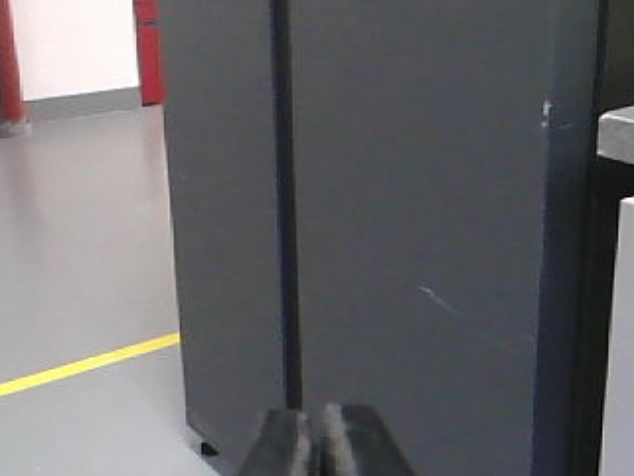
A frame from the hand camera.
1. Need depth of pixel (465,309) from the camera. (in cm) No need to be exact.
About 112 cm.
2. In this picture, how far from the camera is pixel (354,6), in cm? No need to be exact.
Depth: 118 cm.
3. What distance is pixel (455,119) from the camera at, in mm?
Approximately 1068 mm.
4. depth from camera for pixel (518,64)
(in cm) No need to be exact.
I'd estimate 98 cm.
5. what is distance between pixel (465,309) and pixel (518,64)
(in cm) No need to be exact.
About 30 cm, straight-line.
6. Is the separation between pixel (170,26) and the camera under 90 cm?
No.
